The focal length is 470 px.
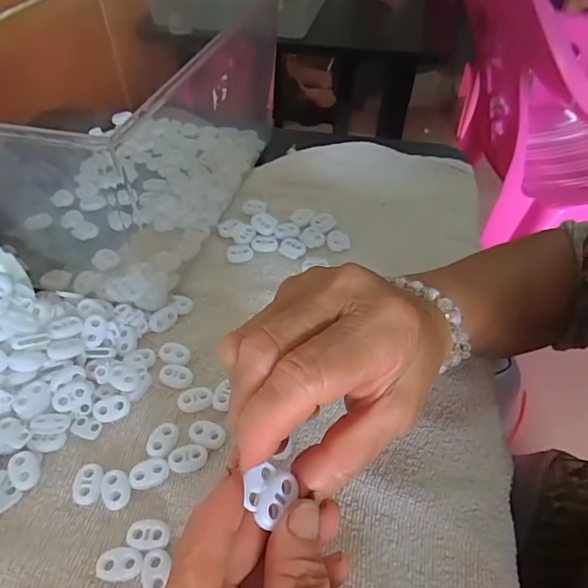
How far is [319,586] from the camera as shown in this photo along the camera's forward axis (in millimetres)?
152

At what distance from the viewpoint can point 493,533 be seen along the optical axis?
25.0cm

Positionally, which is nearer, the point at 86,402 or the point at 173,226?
the point at 86,402

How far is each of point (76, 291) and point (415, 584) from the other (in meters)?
0.29

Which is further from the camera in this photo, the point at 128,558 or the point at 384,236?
the point at 384,236

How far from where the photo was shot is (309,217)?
1.388 ft

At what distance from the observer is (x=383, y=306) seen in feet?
0.57

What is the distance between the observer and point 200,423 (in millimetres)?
286

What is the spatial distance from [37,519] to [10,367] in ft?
0.30

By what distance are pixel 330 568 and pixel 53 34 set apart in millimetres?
529

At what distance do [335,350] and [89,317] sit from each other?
0.717 feet

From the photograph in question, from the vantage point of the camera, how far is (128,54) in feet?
1.70

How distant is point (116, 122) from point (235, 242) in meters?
0.23

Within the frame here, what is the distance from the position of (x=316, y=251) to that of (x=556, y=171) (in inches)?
43.78

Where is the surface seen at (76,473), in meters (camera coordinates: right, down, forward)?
(-0.125, 0.103, 0.267)

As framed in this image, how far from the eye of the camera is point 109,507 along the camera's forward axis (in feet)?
0.83

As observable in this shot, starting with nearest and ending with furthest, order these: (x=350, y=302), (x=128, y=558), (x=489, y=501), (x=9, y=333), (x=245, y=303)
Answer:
1. (x=350, y=302)
2. (x=128, y=558)
3. (x=489, y=501)
4. (x=9, y=333)
5. (x=245, y=303)

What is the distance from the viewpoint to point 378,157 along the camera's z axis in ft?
1.60

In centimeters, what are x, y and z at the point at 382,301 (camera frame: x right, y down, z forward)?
(3.3, 0.3, 17.6)

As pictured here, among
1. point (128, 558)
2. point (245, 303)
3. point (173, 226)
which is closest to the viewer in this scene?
point (128, 558)

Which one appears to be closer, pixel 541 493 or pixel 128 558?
pixel 128 558

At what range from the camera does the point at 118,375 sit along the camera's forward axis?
30.1 cm

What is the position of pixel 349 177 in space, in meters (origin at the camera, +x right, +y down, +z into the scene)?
(0.054, -0.114, 0.465)
